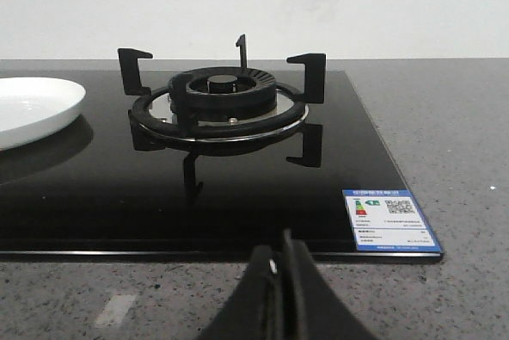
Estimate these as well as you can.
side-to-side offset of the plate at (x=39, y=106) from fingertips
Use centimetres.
25 cm left
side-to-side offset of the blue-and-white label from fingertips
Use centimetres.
7 cm right
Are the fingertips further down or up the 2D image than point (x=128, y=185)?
down
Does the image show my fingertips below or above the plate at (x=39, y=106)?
below
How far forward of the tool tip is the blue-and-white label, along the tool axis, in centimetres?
13 cm
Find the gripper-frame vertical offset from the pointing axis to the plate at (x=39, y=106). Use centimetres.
3 cm down
